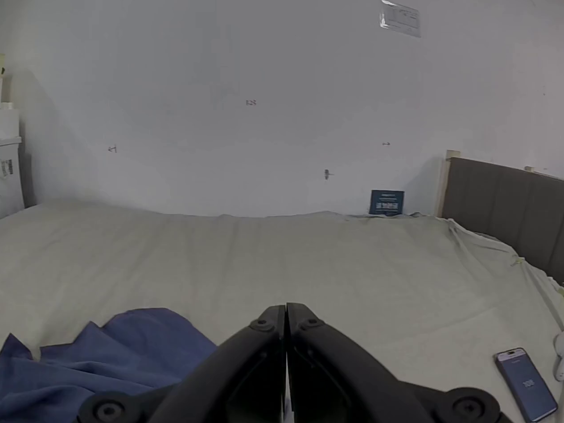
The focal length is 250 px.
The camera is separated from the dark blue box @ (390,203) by 116.5 cm.
